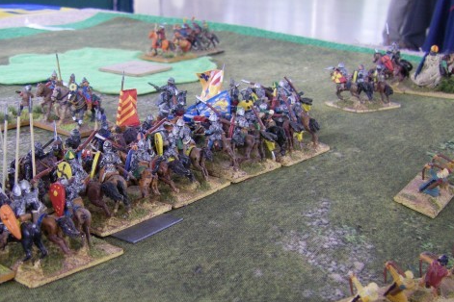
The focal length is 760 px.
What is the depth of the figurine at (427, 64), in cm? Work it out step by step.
Edges: (438, 46), (415, 84)
Physical size ≈ 3.0 cm
Apparent size = sqrt((438 - 415)^2 + (84 - 46)^2) = 44 px
Depth = focal length * physical size / apparent size = 760 * 3.0 / 44 = 51.8 cm
